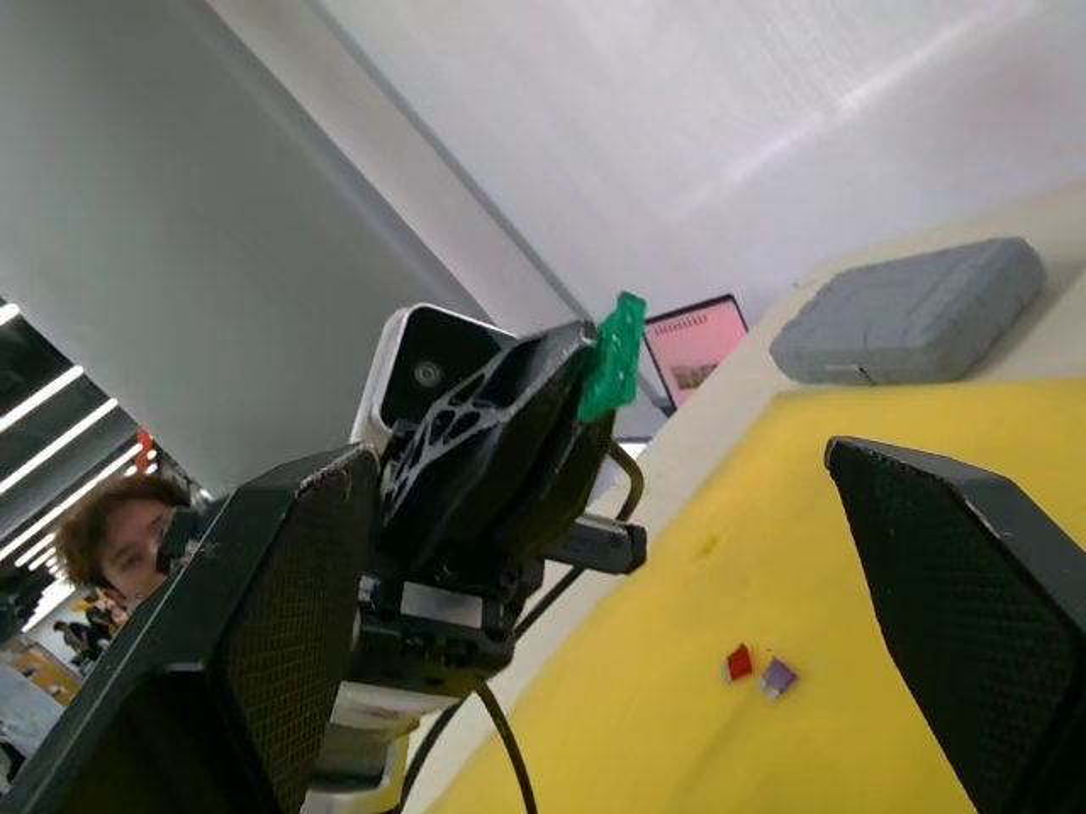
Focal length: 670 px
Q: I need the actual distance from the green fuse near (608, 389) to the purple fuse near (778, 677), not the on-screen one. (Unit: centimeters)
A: Roughly 28.9 centimeters
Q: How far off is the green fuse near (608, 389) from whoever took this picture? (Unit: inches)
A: Roughly 4.5 inches
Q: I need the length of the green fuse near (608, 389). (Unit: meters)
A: Roughly 0.021 meters
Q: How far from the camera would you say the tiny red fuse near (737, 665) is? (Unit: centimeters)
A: Roughly 37.0 centimeters
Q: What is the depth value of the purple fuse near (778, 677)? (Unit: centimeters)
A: Roughly 34.1 centimeters
